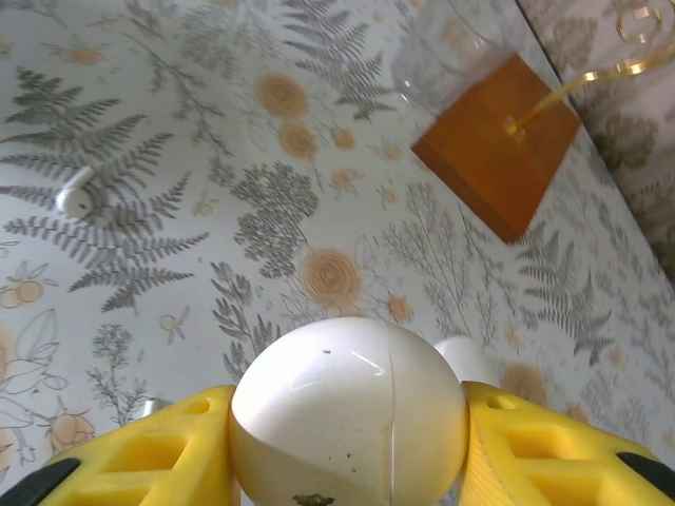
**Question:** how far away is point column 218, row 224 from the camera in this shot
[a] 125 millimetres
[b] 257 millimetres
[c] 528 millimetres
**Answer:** [b]

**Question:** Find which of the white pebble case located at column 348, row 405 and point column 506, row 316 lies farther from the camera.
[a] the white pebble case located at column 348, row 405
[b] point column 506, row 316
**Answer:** [b]

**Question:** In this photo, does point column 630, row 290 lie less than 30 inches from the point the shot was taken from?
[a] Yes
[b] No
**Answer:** [a]

